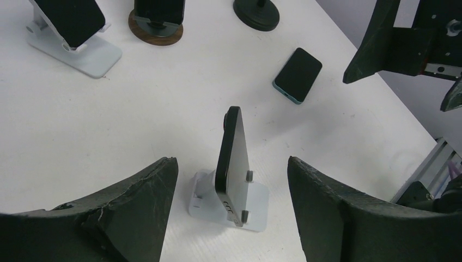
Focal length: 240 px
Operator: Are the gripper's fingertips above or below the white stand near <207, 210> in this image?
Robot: above
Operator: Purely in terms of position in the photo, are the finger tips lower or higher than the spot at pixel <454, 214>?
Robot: higher
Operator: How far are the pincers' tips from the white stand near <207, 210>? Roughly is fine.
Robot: 18 cm
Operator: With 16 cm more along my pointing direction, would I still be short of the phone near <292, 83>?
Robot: yes
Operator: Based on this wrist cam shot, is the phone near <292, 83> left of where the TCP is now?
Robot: no
